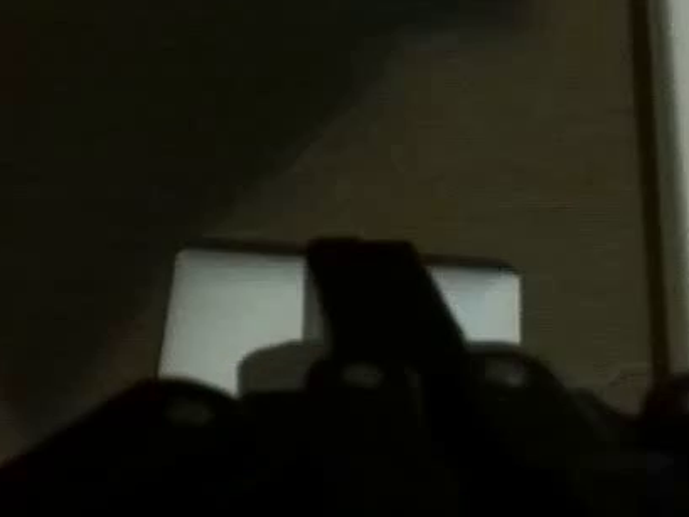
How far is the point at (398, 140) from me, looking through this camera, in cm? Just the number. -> 27.5
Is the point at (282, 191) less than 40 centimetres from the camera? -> yes
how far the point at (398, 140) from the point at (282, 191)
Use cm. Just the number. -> 2.8
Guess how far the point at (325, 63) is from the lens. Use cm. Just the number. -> 28.0
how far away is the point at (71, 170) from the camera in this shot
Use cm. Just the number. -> 27.3
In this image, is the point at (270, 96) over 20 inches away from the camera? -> no
